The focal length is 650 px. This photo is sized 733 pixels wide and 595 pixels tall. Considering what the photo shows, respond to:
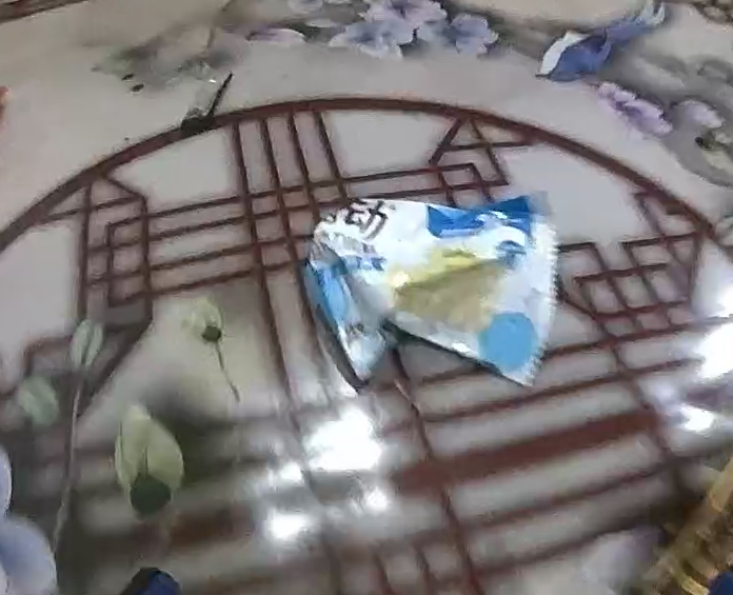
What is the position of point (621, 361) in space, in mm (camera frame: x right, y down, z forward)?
(103, 25, 248)

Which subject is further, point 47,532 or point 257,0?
point 257,0

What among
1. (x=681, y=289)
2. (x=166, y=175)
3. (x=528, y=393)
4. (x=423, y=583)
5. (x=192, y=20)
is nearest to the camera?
(x=423, y=583)

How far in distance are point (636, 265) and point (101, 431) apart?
23.8cm

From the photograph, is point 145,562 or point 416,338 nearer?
point 145,562

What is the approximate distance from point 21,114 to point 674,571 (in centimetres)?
39.8

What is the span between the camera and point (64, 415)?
22.4 cm

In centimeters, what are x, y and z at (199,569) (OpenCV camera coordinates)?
(-5.7, 8.6, 19.3)

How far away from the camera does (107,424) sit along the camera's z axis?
223 millimetres

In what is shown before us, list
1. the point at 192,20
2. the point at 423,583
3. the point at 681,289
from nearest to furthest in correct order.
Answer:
1. the point at 423,583
2. the point at 681,289
3. the point at 192,20

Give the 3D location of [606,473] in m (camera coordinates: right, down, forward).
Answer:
(0.087, 0.063, 0.218)

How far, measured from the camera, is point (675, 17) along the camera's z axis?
1.499 ft

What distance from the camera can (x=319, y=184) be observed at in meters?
0.300

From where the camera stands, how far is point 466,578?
0.194 metres

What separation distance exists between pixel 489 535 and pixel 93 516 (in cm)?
13.7

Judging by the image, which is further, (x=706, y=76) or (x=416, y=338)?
(x=706, y=76)

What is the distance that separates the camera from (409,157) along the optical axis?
1.034 feet

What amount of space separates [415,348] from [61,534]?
0.149 m

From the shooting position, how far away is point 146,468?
214 millimetres

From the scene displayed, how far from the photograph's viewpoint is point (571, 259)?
0.279 meters

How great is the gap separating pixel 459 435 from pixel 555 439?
3.6cm

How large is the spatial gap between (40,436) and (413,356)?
14.7cm

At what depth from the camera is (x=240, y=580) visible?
0.629 ft
